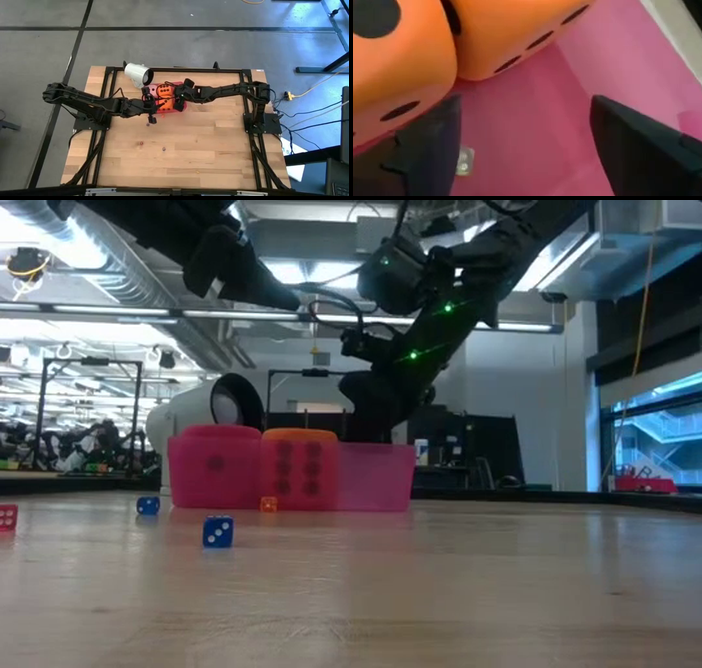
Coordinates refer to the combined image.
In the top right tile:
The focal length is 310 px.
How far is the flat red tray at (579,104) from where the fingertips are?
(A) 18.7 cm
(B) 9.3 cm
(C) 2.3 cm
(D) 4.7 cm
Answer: B
